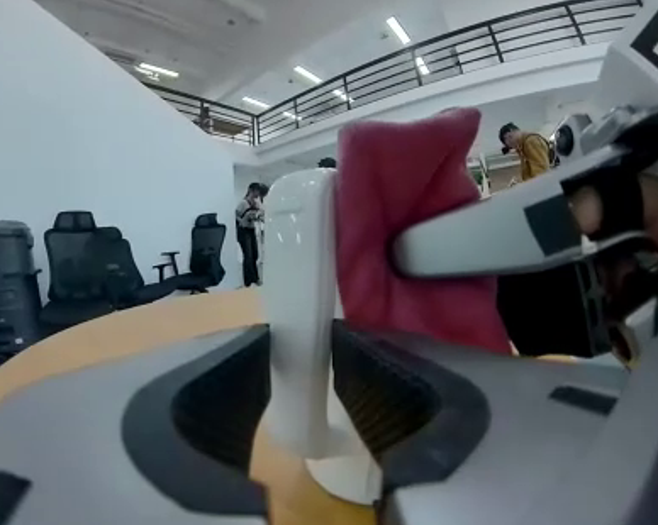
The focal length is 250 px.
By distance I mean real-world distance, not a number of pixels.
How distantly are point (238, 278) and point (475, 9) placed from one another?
20.367ft

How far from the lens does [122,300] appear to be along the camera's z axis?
5.839ft

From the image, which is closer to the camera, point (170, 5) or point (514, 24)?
point (514, 24)

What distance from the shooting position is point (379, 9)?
3652 millimetres

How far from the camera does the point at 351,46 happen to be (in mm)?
5375

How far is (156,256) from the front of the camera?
8.253ft

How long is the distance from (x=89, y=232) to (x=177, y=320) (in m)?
1.969

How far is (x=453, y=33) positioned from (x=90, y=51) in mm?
5117

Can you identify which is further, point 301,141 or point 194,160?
point 301,141

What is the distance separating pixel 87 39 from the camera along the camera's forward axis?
3.148 meters

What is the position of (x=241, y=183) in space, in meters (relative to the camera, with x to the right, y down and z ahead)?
(-2.339, -2.055, 6.365)

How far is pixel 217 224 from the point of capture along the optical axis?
2792mm

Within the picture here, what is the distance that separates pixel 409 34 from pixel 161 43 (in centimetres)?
683.4

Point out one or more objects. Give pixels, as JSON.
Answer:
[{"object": "wall", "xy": [50, 121]}]

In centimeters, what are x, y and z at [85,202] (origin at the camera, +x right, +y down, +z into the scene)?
(-233.8, -44.6, 180.9)

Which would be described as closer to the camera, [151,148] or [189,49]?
[151,148]

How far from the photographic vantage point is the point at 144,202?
2343 millimetres

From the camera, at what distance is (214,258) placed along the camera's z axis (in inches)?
105.06
